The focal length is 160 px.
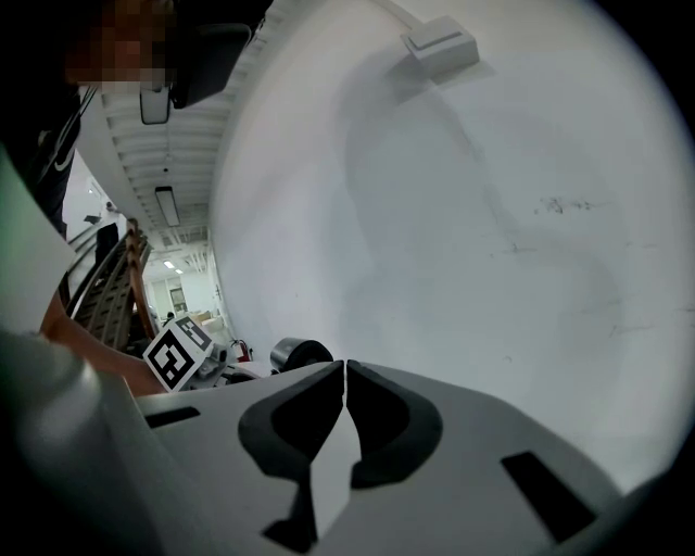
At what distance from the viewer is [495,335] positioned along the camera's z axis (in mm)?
165

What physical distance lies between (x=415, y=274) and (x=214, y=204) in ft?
7.843

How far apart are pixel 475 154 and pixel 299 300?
51.6cm

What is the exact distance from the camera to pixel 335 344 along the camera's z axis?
416mm

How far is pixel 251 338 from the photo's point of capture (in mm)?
1283

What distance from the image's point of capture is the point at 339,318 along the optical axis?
0.380 meters

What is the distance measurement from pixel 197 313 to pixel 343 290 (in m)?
6.058

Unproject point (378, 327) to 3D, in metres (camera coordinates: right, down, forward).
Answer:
(0.057, 0.094, 0.305)

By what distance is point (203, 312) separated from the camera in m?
4.124

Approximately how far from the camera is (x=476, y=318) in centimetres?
18.2

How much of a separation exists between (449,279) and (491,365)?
0.140 meters

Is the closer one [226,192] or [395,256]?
[395,256]

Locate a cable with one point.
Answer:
[402, 14]

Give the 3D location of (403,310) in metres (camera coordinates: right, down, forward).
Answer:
(0.090, 0.052, 0.260)

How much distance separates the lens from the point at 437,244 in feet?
0.668

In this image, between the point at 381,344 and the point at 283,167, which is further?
the point at 283,167

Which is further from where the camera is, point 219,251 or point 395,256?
point 219,251

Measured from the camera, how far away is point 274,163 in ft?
1.468
